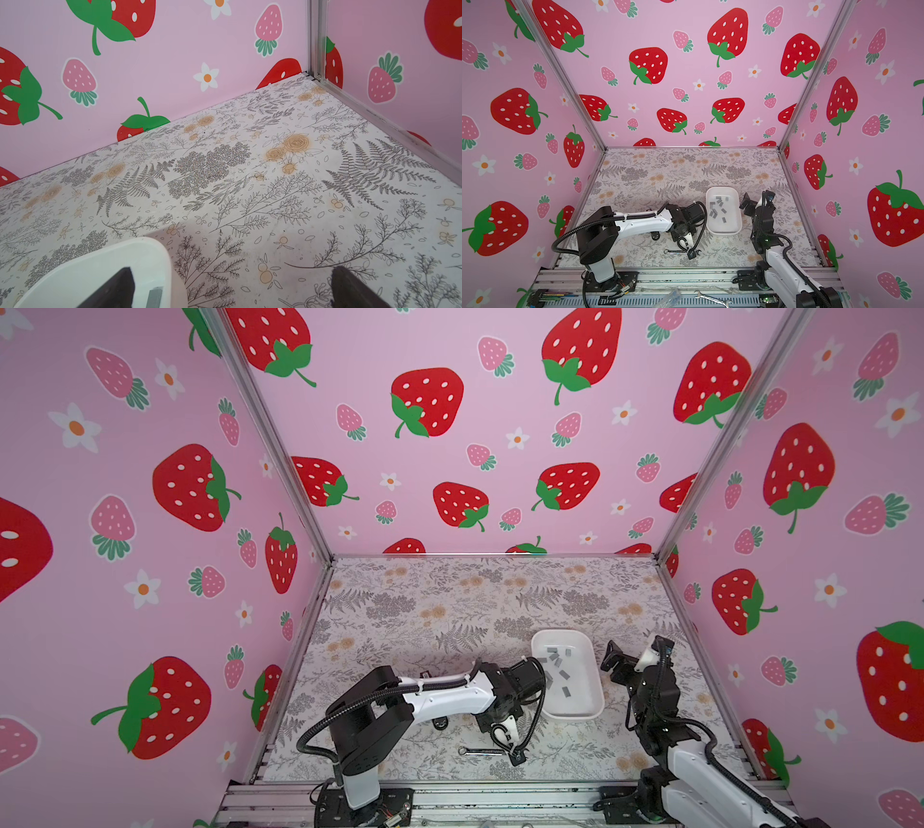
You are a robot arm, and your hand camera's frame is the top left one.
Q1. What is the Euclidean distance from the gripper fingertips to the staples at (154,299)?
A1. 17.4 cm

